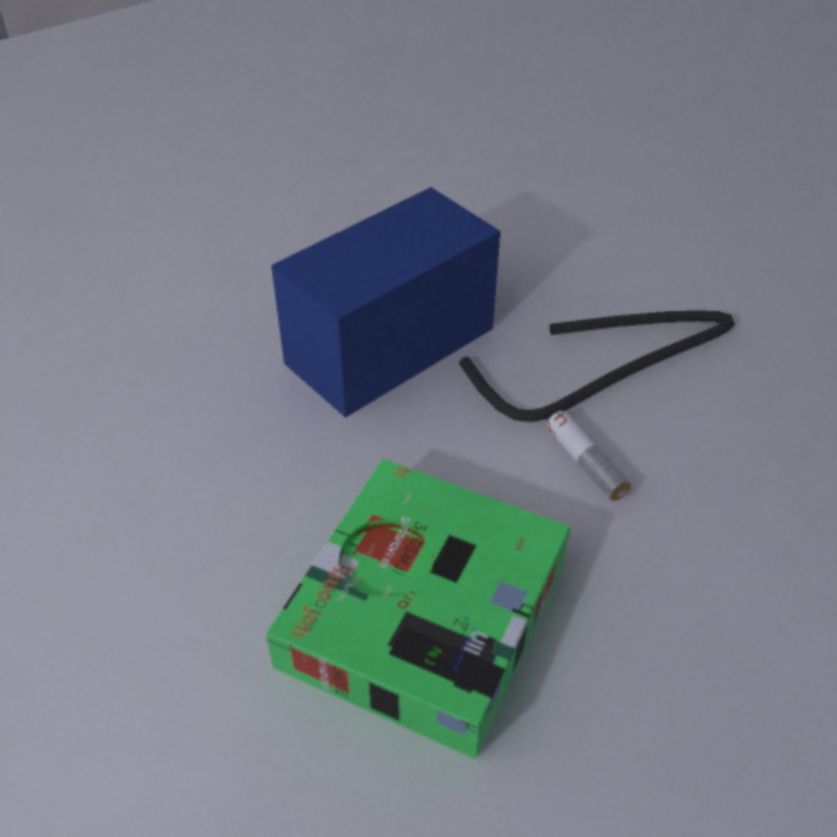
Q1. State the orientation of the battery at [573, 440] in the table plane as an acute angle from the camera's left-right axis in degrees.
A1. 61

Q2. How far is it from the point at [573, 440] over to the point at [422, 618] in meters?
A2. 0.11

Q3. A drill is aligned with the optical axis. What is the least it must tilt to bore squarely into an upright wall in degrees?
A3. 46

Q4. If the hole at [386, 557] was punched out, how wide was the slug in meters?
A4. 0.03

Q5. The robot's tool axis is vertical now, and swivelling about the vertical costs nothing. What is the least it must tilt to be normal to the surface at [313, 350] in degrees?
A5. 90

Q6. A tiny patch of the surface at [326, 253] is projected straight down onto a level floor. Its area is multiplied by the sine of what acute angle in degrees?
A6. 90

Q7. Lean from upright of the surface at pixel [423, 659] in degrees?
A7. 90

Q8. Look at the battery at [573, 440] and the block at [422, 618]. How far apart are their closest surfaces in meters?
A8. 0.03

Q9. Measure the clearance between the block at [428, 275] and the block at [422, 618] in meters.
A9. 0.05

